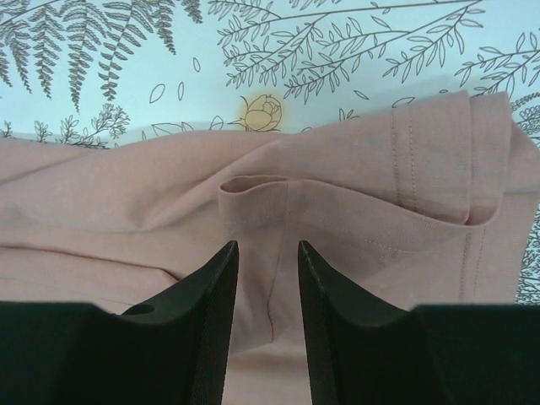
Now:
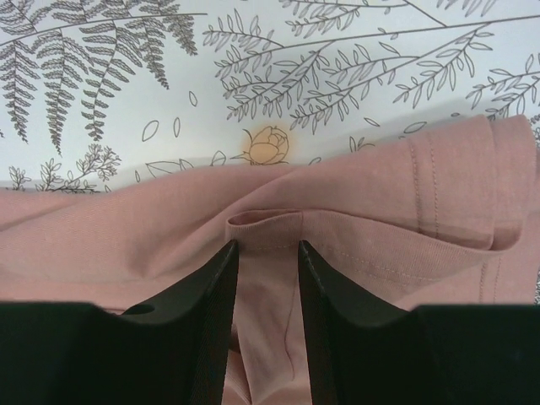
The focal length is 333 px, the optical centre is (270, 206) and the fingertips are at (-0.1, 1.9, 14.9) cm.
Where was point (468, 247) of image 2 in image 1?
[445, 221]
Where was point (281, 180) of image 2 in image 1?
[270, 147]
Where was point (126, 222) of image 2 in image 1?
[128, 176]
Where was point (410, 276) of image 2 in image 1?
[387, 247]
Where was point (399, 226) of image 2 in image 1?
[379, 198]
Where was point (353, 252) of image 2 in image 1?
[334, 221]
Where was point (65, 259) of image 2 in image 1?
[73, 205]
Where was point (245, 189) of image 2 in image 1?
[237, 154]
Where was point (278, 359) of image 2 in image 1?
[258, 320]
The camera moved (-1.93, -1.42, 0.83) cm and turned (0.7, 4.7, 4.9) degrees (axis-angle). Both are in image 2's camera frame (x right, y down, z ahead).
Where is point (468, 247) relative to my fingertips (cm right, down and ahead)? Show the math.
Same point in image 1: (445, 221)
Lens distortion: small
Without the rotation = (445, 221) rotated by (-0.7, -4.7, -4.9) degrees = (412, 211)
Shift in x = 412 - 468 = -56 px
Pixels from centre = 412 - 270 = 142 px
Depth = (focal length * move right - pixels from centre * move ahead) / shift = (333 * (-1.93) - 142 * 0.83) / (-56) = (-642.69 - 117.86) / (-56) = -760.55 / (-56) = 13.6 cm
Right of the camera = (x - centre x) * depth / focal length = (468 - 270) * 13.6 / 333 = 8.1 cm
Down from the camera = (y - centre y) * depth / focal length = (247 - 206) * 13.6 / 333 = 1.7 cm
Offset = (right, down, depth) - fingertips = (8.1, 1.7, 13.6) - (-0.1, 1.9, 14.9) = (8.2, -0.2, -1.3) cm
If I closed now, would that point be between the fingertips? no
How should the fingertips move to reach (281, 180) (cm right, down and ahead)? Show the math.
Same point in image 1: (270, 147)
Lens distortion: small
Without the rotation = (270, 147) rotated by (-0.7, -4.7, -4.9) degrees = (238, 152)
Shift in x = 238 - 281 = -43 px
Pixels from centre = 238 - 270 = -32 px
Depth = (focal length * move right - pixels from centre * move ahead) / shift = (333 * (-1.93) - (-32) * 0.83) / (-43) = (-642.69 - (-26.56)) / (-43) = -616.13 / (-43) = 14.3 cm
Right of the camera = (x - centre x) * depth / focal length = (281 - 270) * 14.3 / 333 = 0.5 cm
Down from the camera = (y - centre y) * depth / focal length = (180 - 206) * 14.3 / 333 = -1.1 cm
Offset = (right, down, depth) - fingertips = (0.5, -1.1, 14.3) - (-0.1, 1.9, 14.9) = (0.6, -3.0, -0.6) cm
If I closed now, would that point be between the fingertips? no
